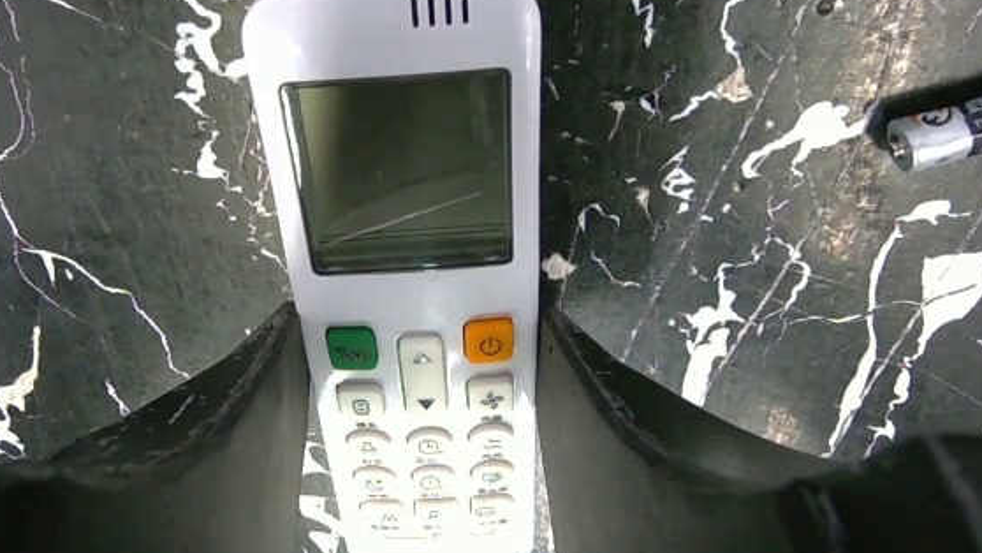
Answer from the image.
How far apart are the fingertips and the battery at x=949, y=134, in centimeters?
10.2 cm
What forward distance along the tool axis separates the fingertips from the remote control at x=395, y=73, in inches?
0.3 in
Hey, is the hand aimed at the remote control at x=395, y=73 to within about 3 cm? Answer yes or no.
no
